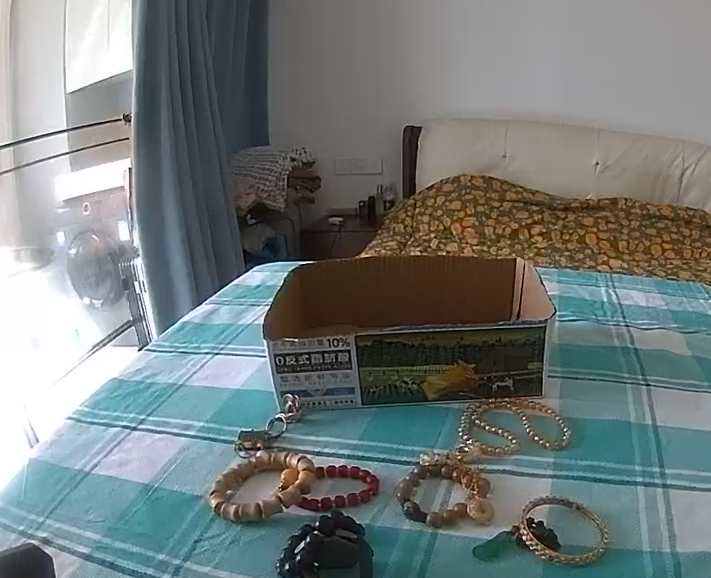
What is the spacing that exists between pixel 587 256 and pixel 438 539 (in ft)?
6.07

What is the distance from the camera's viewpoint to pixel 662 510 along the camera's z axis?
13.39 inches

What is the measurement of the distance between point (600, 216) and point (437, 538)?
2159 mm

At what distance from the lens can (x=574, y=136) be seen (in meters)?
2.35

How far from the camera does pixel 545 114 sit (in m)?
2.49

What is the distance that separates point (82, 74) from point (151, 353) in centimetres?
266.8

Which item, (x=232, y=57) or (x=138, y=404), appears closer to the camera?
(x=138, y=404)

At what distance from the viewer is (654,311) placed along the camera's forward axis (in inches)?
28.44

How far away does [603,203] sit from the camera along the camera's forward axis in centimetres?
225.3

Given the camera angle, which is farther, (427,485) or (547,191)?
(547,191)

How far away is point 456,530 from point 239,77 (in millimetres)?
2754

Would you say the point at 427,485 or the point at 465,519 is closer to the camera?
the point at 465,519

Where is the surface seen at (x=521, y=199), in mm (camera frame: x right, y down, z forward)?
(711, -419, 2313)

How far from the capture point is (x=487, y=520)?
0.35 metres

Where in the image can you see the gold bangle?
(565,522)

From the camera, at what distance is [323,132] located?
2885 mm

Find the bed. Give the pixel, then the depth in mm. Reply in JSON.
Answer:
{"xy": [626, 237], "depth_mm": 2082}

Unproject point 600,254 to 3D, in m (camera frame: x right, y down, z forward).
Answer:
(0.947, -0.168, 1.985)

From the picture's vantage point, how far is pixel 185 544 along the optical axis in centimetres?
36.8
